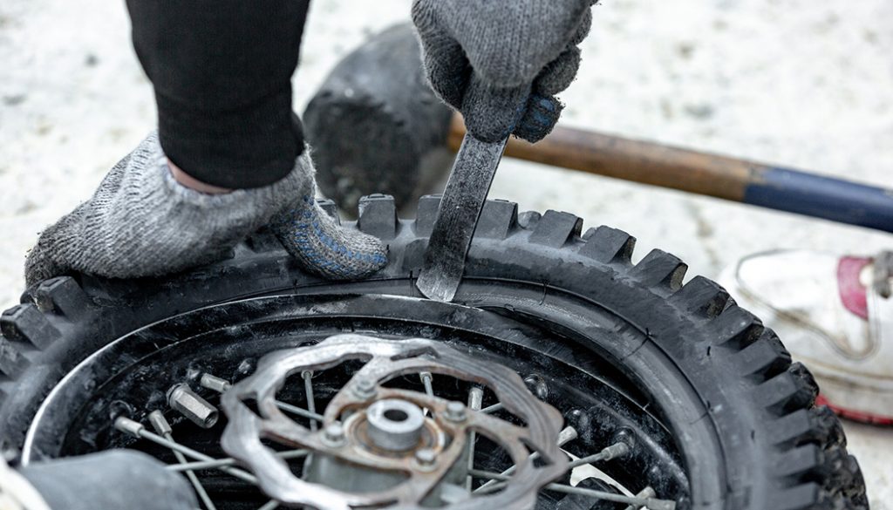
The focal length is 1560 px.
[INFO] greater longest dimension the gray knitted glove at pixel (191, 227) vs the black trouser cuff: the gray knitted glove
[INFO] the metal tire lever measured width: 2.7 cm
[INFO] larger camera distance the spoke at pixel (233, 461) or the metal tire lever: the metal tire lever
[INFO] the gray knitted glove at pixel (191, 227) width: 9.0 cm
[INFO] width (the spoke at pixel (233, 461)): 0.3 cm
